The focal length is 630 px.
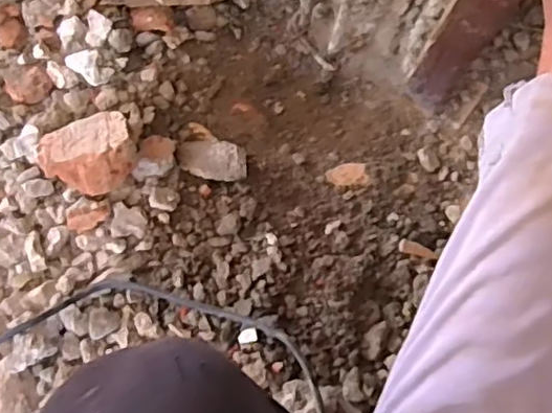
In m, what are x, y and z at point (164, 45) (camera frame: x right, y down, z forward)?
(-0.125, -0.181, 0.685)

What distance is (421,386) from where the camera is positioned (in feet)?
1.008

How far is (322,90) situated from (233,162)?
17.2 centimetres

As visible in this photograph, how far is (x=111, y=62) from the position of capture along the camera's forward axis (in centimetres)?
66.7

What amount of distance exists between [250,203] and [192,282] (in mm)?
103

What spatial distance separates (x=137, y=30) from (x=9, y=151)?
0.192 m

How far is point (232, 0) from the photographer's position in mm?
730

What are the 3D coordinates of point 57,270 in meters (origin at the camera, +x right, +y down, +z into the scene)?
(-0.222, 0.064, 0.630)

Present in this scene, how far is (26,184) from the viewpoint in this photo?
63.1cm

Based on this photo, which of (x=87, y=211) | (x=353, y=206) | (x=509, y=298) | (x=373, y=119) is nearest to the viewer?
(x=509, y=298)

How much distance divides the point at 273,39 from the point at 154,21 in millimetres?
150

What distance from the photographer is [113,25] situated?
665mm

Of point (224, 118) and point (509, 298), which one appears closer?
point (509, 298)

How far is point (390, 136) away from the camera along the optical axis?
0.732m

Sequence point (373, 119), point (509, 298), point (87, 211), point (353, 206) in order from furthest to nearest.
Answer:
point (373, 119), point (353, 206), point (87, 211), point (509, 298)

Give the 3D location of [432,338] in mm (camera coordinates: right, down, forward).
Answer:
(72, 61, 314)

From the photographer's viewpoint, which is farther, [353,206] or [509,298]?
[353,206]

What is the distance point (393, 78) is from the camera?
0.747 metres

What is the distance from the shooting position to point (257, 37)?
29.37 inches

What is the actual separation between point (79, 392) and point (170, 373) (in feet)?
0.146

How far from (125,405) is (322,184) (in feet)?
1.536

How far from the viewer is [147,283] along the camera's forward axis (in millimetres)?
613
